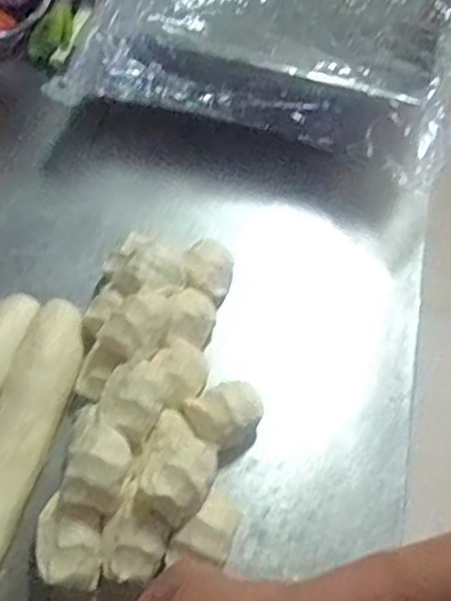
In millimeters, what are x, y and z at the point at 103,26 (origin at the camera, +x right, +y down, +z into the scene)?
(-132, -295, 769)

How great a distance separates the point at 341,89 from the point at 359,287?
0.749 feet

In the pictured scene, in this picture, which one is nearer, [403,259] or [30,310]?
[30,310]

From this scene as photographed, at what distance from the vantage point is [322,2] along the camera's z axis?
0.86 metres

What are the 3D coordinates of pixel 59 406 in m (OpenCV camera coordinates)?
(-0.149, 0.095, 0.666)

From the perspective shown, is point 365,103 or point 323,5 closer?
point 365,103

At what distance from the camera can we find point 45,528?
60.8cm

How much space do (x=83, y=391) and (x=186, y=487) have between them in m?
0.14

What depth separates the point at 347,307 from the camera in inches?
33.80

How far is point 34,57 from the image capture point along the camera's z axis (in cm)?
91.0

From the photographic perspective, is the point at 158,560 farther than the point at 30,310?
No

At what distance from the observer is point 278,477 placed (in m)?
0.66

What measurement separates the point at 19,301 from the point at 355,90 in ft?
1.32

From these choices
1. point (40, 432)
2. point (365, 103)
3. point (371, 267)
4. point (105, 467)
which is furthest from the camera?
point (371, 267)

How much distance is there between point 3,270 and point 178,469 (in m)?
0.31

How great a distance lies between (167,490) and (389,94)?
1.484 ft

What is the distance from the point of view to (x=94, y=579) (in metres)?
0.59

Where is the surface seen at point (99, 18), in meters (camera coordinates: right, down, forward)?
(-0.135, -0.303, 0.768)

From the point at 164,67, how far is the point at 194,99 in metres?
0.05

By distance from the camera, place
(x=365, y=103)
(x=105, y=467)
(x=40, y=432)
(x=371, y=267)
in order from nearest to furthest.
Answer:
(x=105, y=467) → (x=40, y=432) → (x=365, y=103) → (x=371, y=267)

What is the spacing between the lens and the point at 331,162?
0.81 meters

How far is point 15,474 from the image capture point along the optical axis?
62.1cm

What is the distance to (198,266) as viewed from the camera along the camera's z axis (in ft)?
2.40
